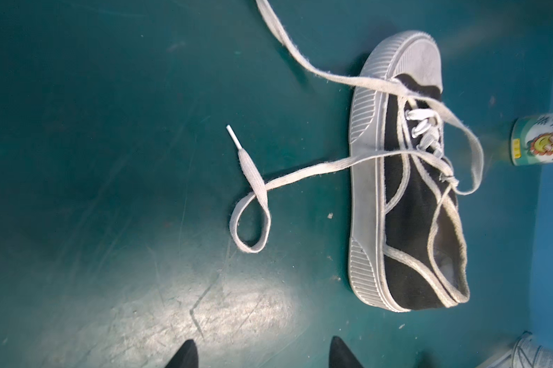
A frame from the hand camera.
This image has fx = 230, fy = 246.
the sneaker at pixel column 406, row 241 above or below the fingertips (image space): above
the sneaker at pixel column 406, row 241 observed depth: 18.9 centimeters
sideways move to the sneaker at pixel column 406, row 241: 11.8 centimeters to the right
